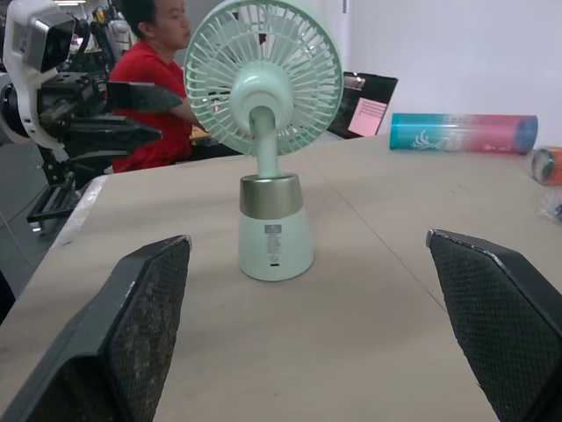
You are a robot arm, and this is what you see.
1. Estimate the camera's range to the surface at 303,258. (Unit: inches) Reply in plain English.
The surface at 303,258 has a depth from the camera of 14 in.
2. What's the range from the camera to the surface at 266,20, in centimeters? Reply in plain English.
From the lens, the surface at 266,20 is about 27 cm away.
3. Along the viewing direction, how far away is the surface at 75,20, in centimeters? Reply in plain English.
The distance between the lens and the surface at 75,20 is 27 cm.
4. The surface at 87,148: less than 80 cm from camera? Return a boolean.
true
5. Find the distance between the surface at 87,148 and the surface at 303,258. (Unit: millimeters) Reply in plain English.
distance from the surface at 87,148 to the surface at 303,258 is roughly 228 mm
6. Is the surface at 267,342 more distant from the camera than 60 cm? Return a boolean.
false
